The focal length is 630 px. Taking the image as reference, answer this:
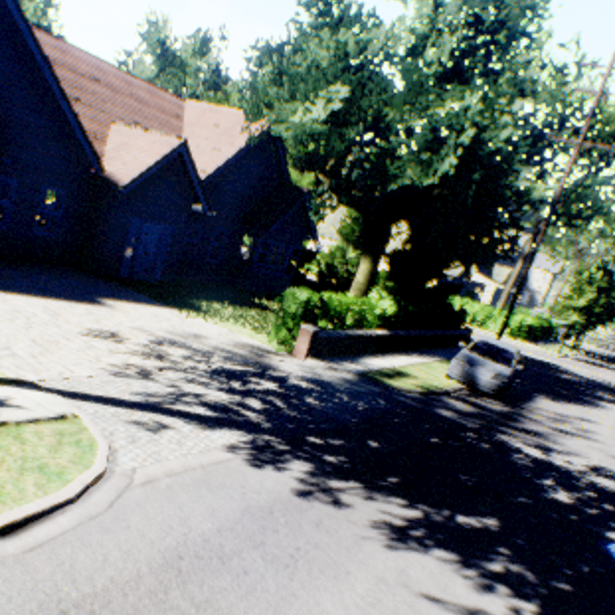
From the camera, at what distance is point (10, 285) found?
16727mm

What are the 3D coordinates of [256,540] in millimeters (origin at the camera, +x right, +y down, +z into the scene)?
(-597, 2716, 6998)

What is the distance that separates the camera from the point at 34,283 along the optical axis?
17.9m

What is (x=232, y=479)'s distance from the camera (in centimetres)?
851

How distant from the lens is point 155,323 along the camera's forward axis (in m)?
17.5

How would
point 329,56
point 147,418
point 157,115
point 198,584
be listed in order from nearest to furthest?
point 198,584, point 147,418, point 329,56, point 157,115

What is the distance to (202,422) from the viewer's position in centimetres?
1042

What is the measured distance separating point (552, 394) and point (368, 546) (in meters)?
21.4

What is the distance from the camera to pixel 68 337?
1334 centimetres

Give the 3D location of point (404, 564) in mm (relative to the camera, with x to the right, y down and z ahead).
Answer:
(1192, 3192, 7611)

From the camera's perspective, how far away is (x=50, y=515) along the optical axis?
614 centimetres

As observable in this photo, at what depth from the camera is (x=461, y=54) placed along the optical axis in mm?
27291

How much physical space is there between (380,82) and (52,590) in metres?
23.1

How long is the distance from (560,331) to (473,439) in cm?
5834

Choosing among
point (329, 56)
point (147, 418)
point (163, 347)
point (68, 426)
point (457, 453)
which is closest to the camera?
point (68, 426)

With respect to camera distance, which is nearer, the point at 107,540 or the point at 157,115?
the point at 107,540

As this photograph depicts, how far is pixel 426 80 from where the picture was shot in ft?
80.1

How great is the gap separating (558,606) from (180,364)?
8.86m

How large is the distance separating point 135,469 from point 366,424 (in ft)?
22.2

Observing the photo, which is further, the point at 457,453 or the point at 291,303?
the point at 291,303

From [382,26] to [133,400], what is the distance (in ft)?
71.8

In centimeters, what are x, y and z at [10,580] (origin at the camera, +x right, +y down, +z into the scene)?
(-257, 235, 491)

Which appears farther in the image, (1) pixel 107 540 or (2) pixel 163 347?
(2) pixel 163 347
